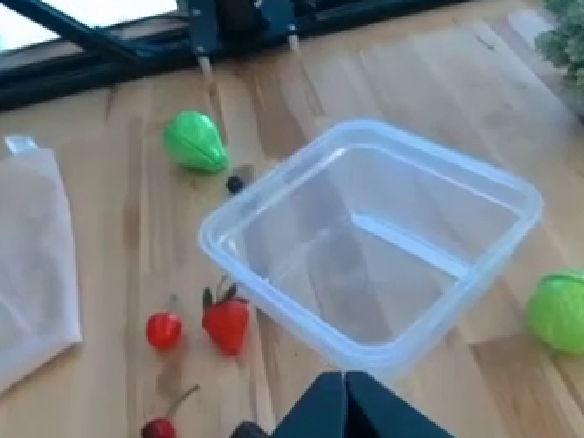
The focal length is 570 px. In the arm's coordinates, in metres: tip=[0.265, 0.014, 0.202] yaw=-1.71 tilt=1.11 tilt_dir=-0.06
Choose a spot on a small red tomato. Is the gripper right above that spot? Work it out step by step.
Small red tomato: pixel (164, 324)
Where the gripper would land: below the image
Gap right in the image ≈ -0.133 m
Gap up in the image ≈ 0.192 m
Image right, in the arm's axes = (cos(yaw), sin(yaw)) = (cos(-1.71), sin(-1.71)) = (-0.139, -0.990)
Image up, in the arm's axes = (-sin(yaw), cos(yaw)) = (0.990, -0.139)
Move = gap right × image right + gap up × image up = -0.133 × (-0.139, -0.990) + 0.192 × (0.990, -0.139) = (0.209, 0.105) m
New position = tip + move = (0.265, 0.014) + (0.209, 0.105) = (0.474, 0.119) m
Length of the move = √(0.209² + 0.105²) = 0.234 m
Lined up (within 0.02 m)? 0.234 ≥ 0.02, so no
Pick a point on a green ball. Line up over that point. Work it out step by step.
Green ball: pixel (572, 305)
Where the gripper would land: below the image
Gap right in the image ≈ 0.125 m
Gap up in the image ≈ 0.161 m
Image right, in the arm's axes = (cos(yaw), sin(yaw)) = (cos(-1.71), sin(-1.71)) = (-0.139, -0.990)
Image up, in the arm's axes = (-sin(yaw), cos(yaw)) = (0.990, -0.139)
Move = gap right × image right + gap up × image up = 0.125 × (-0.139, -0.990) + 0.161 × (0.990, -0.139) = (0.142, -0.146) m
New position = tip + move = (0.265, 0.014) + (0.142, -0.146) = (0.407, -0.132) m
Length of the move = √(0.142² + (-0.146)²) = 0.204 m
Lined up to begin with (within 0.02 m)? 0.204 ≥ 0.02, so no
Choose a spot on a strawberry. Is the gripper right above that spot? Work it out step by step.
Strawberry: pixel (225, 317)
Where the gripper would land: below the image
Gap right in the image ≈ -0.089 m
Gap up in the image ≈ 0.191 m
Image right, in the arm's axes = (cos(yaw), sin(yaw)) = (cos(-1.71), sin(-1.71)) = (-0.139, -0.990)
Image up, in the arm's axes = (-sin(yaw), cos(yaw)) = (0.990, -0.139)
Move = gap right × image right + gap up × image up = -0.089 × (-0.139, -0.990) + 0.191 × (0.990, -0.139) = (0.201, 0.062) m
New position = tip + move = (0.265, 0.014) + (0.201, 0.062) = (0.466, 0.076) m
Length of the move = √(0.201² + 0.062²) = 0.210 m
Lined up (within 0.02 m)? 0.210 ≥ 0.02, so no
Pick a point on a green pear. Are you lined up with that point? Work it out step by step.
Green pear: pixel (193, 143)
Where the gripper would land: below the image
Gap right in the image ≈ -0.130 m
Gap up in the image ≈ 0.385 m
Image right, in the arm's axes = (cos(yaw), sin(yaw)) = (cos(-1.71), sin(-1.71)) = (-0.139, -0.990)
Image up, in the arm's axes = (-sin(yaw), cos(yaw)) = (0.990, -0.139)
Move = gap right × image right + gap up × image up = -0.130 × (-0.139, -0.990) + 0.385 × (0.990, -0.139) = (0.399, 0.075) m
New position = tip + move = (0.265, 0.014) + (0.399, 0.075) = (0.664, 0.089) m
Length of the move = √(0.399² + 0.075²) = 0.406 m
Lined up (within 0.02 m)? 0.406 ≥ 0.02, so no
